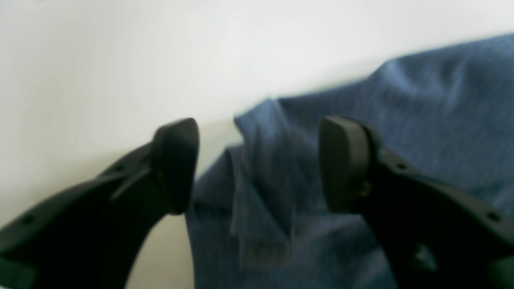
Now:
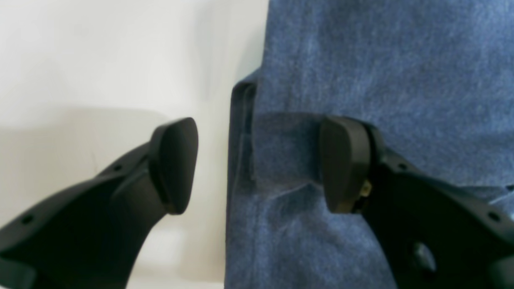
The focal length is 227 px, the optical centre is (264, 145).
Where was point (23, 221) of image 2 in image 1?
on the gripper
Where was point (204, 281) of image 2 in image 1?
out of view
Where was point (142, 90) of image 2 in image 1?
hidden
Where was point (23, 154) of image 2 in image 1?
hidden
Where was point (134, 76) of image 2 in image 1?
hidden
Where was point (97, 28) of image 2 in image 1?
hidden
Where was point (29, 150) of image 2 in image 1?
hidden
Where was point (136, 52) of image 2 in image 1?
hidden
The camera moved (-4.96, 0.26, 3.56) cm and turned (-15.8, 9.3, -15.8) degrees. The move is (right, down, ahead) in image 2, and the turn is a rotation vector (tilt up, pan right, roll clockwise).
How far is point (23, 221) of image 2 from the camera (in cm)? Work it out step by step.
In image 1: it moves with the camera, so can't triangulate
Depth by eye ≈ 5.0 cm
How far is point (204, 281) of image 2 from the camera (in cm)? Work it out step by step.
In image 1: out of view, so can't triangulate
Depth by eye ≈ 15.7 cm
